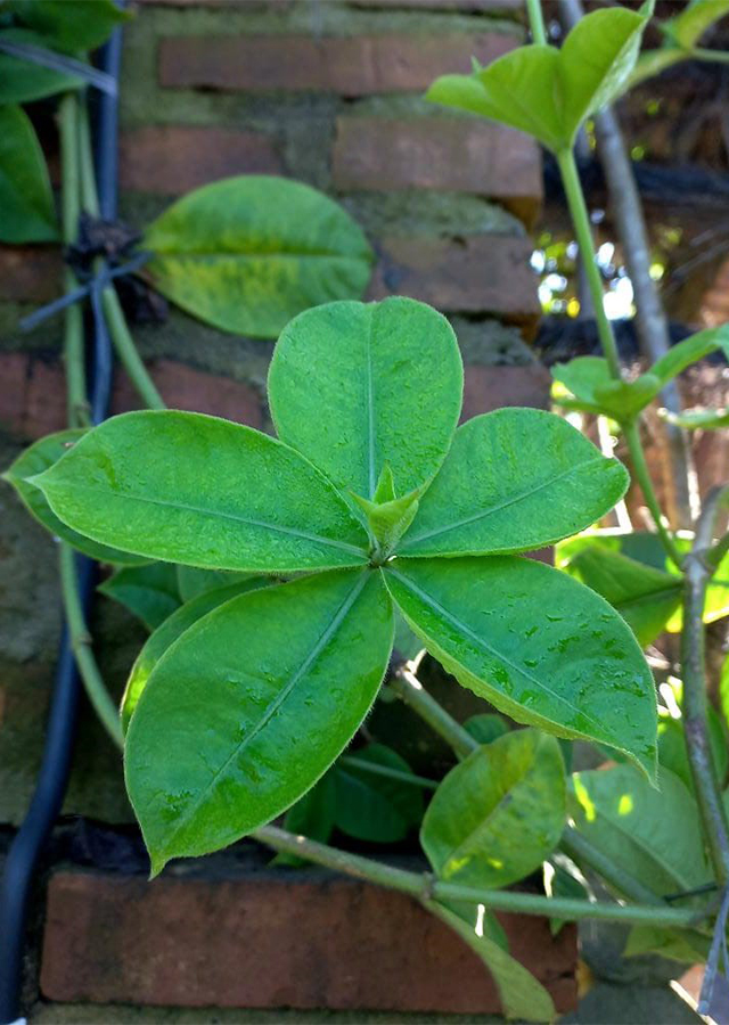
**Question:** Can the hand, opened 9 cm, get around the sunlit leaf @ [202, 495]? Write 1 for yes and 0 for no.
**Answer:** 1

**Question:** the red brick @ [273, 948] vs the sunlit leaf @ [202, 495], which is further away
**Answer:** the red brick

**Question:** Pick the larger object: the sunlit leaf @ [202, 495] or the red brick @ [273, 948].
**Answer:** the red brick

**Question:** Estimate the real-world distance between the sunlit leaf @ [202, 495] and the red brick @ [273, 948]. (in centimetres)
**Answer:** 22.2 cm

